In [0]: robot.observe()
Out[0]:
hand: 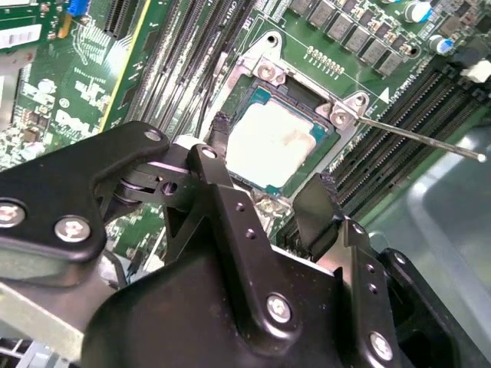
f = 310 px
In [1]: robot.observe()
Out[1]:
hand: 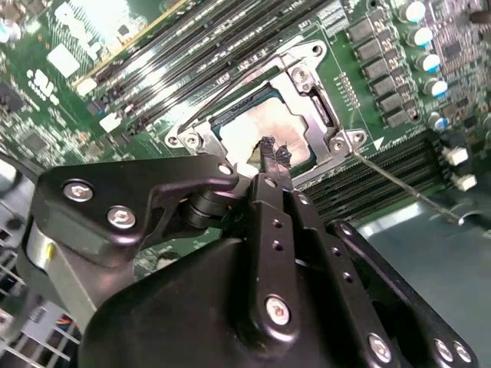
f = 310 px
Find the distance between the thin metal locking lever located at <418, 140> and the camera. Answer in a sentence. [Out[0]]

The thin metal locking lever located at <418, 140> sits 120 millimeters from the camera.

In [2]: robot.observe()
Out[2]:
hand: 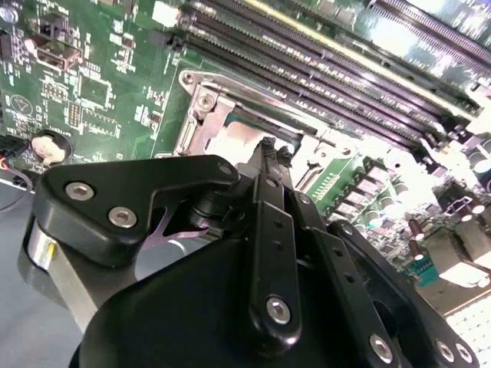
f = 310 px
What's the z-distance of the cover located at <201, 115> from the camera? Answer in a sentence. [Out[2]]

Relative to the camera, the cover located at <201, 115> sits at a depth of 163 millimeters.

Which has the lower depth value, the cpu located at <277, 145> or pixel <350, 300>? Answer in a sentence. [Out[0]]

Comparing the cpu located at <277, 145> and pixel <350, 300>, the smaller distance from the camera belongs to pixel <350, 300>.

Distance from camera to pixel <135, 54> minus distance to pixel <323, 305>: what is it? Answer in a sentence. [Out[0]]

With pixel <323, 305> set to zero depth, pixel <135, 54> sits at 51 millimeters.

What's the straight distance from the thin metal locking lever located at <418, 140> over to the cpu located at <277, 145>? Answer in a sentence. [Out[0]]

The direct distance between the thin metal locking lever located at <418, 140> and the cpu located at <277, 145> works out to 70 millimeters.

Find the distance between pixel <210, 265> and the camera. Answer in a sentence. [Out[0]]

Relative to the camera, pixel <210, 265> sits at a depth of 72 millimeters.

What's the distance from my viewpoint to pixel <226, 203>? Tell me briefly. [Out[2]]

The distance from the camera to pixel <226, 203> is 110 millimeters.

